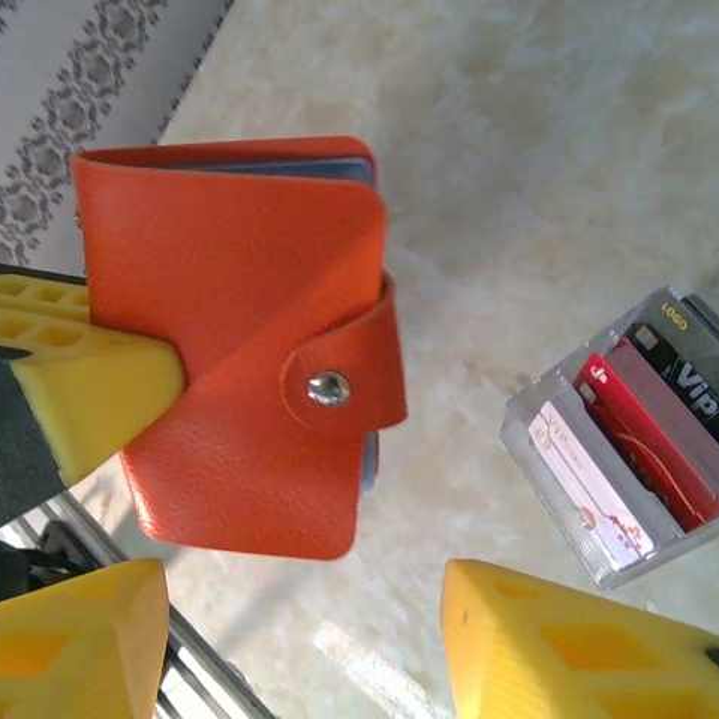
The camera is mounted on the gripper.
Which is nearest the camera out of the red card at pixel <653, 435> and the silver snap stud?
the silver snap stud
So how far is the desk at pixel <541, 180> from the white card at pixel <586, 486>? I need it in cm.
21.8 cm
I'm trying to figure out if the table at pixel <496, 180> or the card holder is closer to the camera. Which?
the card holder
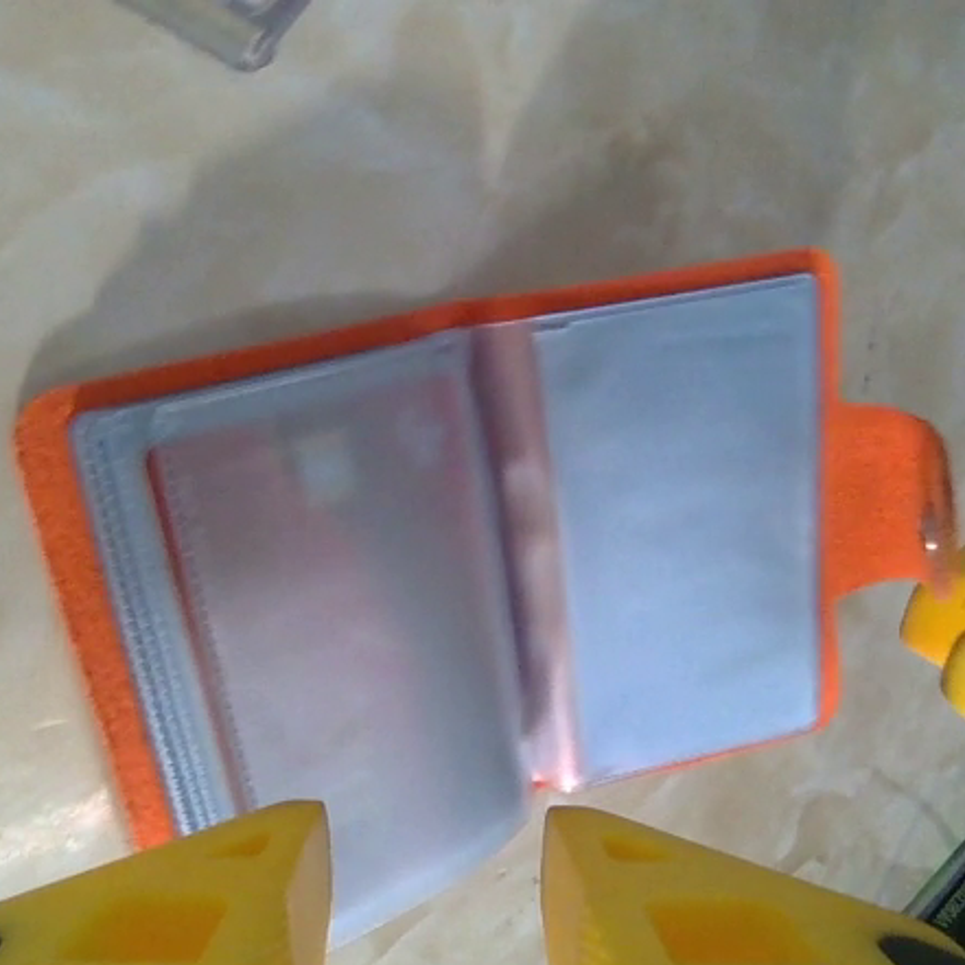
Which is nearest the camera out of the reddish card and the card holder?
the reddish card
So how far is the card holder at pixel <664, 502> from the reddish card at pixel <335, 635>? I need it in cm.
6.6 cm
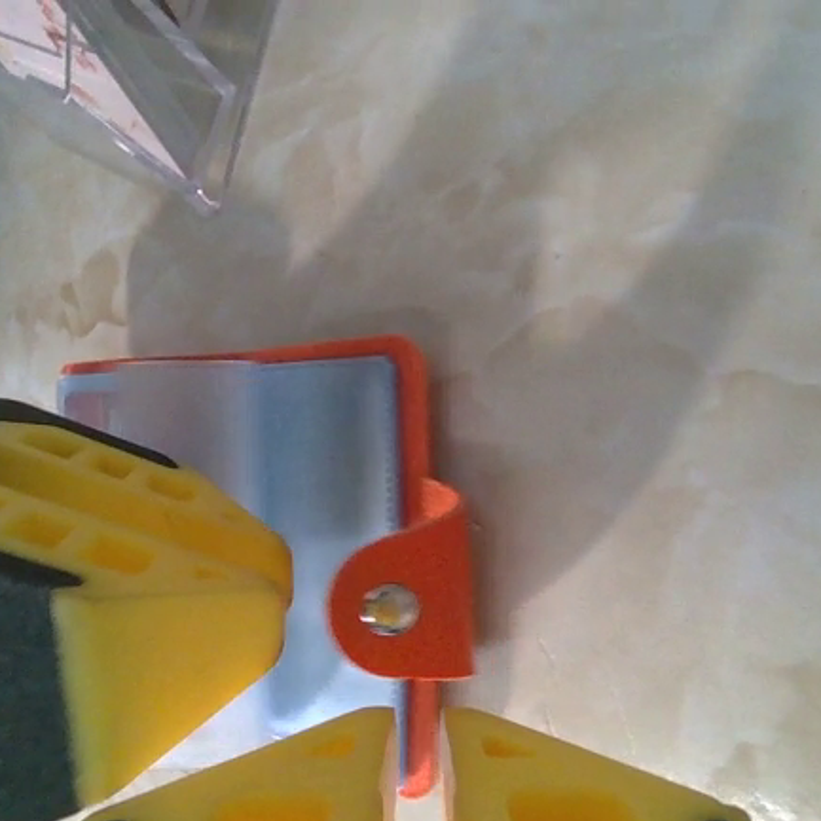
Which is nearest the camera out of the snap and the card holder?
the snap
So how far is the card holder at pixel <292, 476> from the snap at pixel <389, 605>? I need it in cm.
4.9 cm
